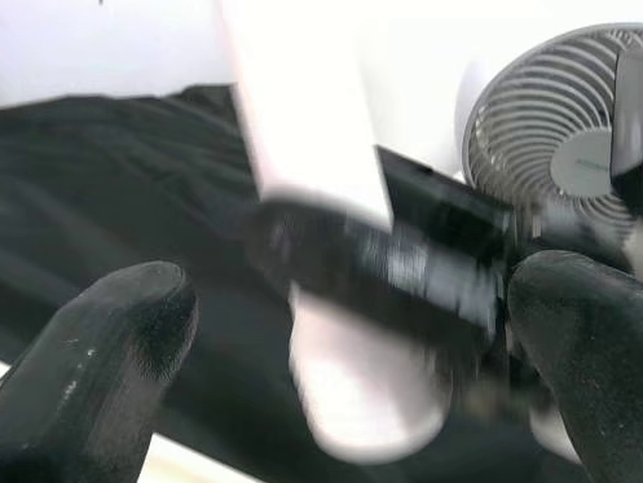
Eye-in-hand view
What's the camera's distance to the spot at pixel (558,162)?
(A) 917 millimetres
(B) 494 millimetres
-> (B) 494 millimetres
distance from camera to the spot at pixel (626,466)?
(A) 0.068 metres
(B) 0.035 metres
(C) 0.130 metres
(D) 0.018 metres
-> (A) 0.068 metres
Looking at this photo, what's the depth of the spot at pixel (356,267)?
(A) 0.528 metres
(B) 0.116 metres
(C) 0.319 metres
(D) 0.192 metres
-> (B) 0.116 metres
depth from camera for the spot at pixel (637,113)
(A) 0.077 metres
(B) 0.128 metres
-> (B) 0.128 metres
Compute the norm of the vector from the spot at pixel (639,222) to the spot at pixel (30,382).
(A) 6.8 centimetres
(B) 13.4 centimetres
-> (B) 13.4 centimetres
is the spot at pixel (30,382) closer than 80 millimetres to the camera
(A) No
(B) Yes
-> (B) Yes
